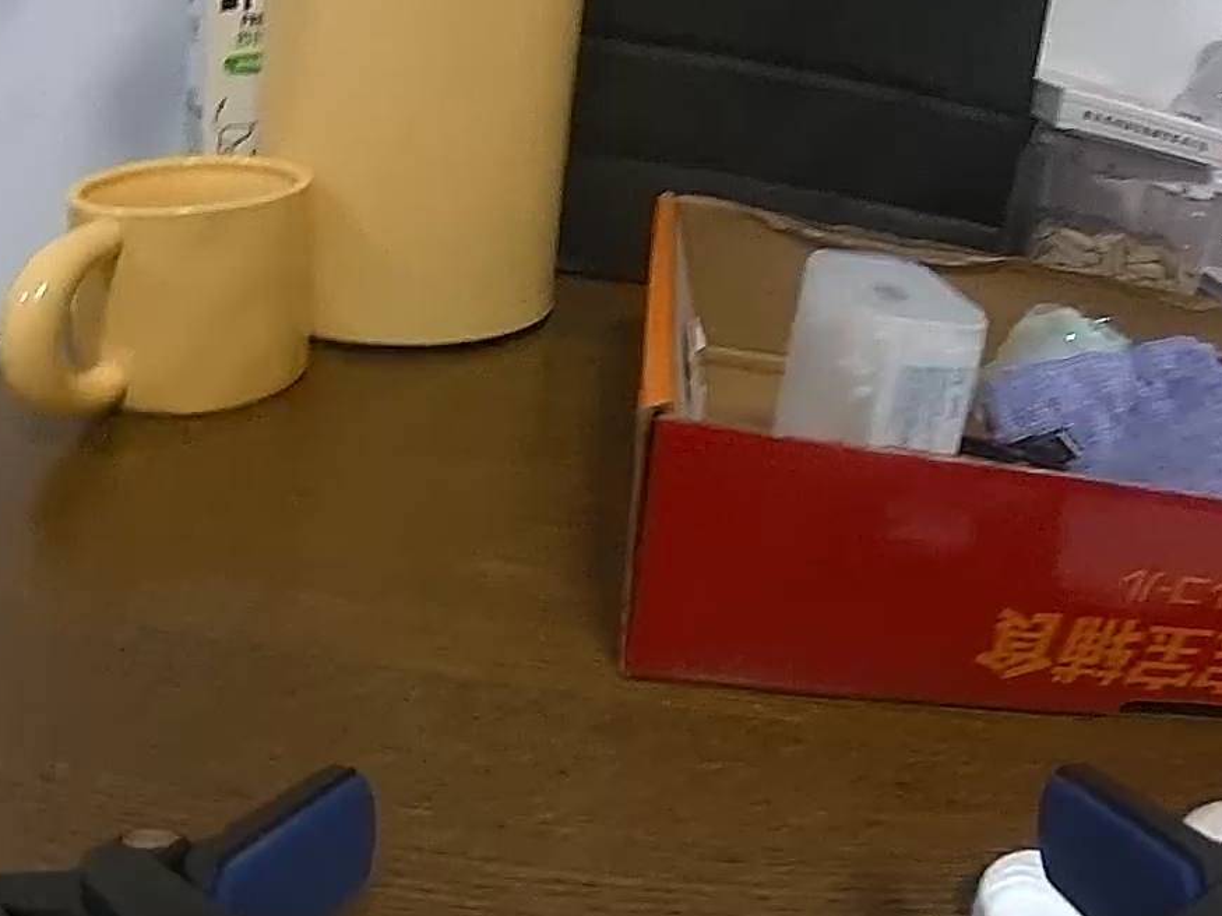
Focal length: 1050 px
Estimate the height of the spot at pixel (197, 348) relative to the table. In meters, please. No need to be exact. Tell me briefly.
It's 0.03 metres up.
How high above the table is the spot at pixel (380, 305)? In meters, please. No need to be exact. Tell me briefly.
Its height is 0.02 metres.
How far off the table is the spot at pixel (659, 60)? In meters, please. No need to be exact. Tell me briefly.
It's 0.12 metres up.
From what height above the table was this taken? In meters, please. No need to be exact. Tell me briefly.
It's 0.16 metres up.
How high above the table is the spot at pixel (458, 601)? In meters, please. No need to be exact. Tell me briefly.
Its height is 0.00 metres.
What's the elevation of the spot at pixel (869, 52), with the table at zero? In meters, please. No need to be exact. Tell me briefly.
It's 0.14 metres up.
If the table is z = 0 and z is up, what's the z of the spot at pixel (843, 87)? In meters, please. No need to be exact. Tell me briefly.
Its height is 0.12 metres.
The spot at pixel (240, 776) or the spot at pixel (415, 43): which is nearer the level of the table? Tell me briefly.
The spot at pixel (240, 776) is lower.
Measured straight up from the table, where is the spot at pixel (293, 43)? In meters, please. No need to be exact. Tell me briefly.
It's 0.13 metres up.
